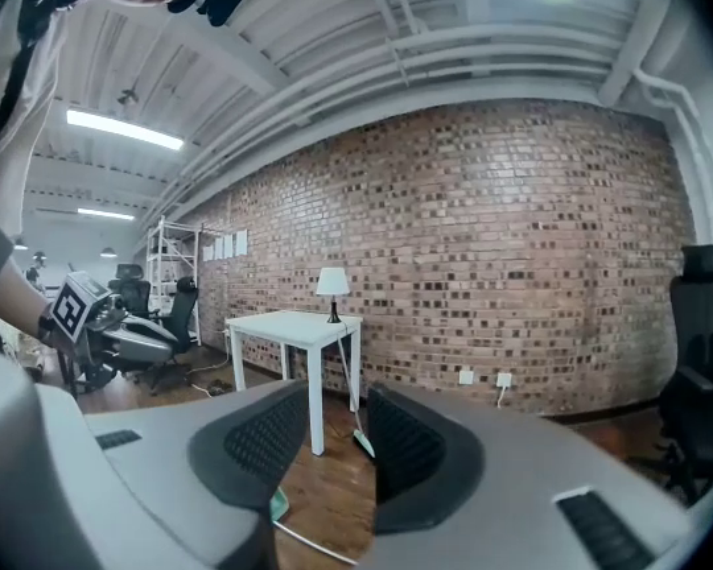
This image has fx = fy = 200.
Estimate how far from the lens pixel (350, 294) is. Round it.
Answer: ~146 centimetres
Depth to pixel (436, 308), please. Round it.
Answer: ~122 centimetres
What's the z-distance of pixel (494, 217) from the camera? Round it.
Answer: ~105 centimetres
the camera and pixel (268, 195) more than 400 centimetres apart? (yes/no)
Answer: No
